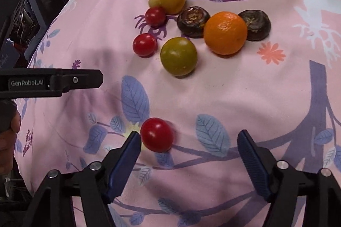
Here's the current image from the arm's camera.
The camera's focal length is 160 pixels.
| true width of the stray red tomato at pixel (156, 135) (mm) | 32 |
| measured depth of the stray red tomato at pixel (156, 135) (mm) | 135 |
